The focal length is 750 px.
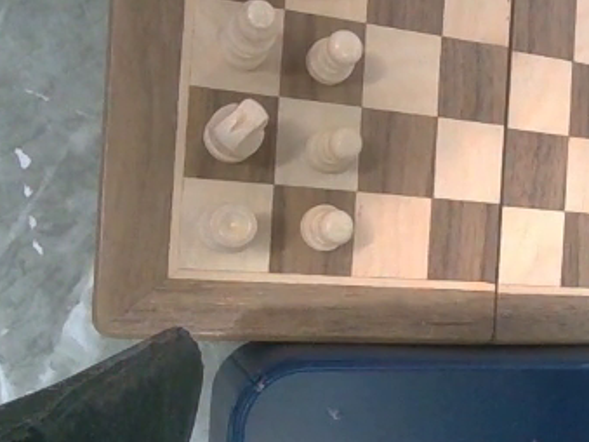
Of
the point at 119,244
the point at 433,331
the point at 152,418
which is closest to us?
the point at 152,418

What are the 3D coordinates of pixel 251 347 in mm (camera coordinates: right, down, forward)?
(-15, 46, 277)

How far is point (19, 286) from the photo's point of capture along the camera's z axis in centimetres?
27.7

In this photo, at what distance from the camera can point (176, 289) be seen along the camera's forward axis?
26.2cm

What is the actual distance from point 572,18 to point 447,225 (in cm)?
10.2

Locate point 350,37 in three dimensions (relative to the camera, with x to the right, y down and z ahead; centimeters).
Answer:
(1.9, -5.9, 24.7)

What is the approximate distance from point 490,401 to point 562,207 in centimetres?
8.8

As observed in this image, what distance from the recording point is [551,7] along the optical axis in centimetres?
29.3

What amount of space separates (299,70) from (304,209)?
0.161 ft

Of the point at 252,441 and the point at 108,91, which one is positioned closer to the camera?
the point at 108,91

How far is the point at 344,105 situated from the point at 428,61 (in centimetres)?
3.7

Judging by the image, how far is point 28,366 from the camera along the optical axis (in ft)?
0.908

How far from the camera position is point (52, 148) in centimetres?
28.0

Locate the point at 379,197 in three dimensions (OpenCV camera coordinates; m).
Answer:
(0.032, -0.009, 0.276)

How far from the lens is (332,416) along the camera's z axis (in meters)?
0.295

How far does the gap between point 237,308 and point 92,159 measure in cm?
7.4

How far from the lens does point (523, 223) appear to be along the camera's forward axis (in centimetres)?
28.8

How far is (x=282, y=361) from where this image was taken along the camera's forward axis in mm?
241

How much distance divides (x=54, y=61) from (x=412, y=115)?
125 mm

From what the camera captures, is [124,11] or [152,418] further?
[124,11]

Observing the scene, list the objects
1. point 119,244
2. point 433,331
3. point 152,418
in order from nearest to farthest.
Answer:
point 152,418, point 119,244, point 433,331

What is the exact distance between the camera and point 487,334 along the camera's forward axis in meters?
0.284

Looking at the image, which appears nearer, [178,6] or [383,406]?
[178,6]
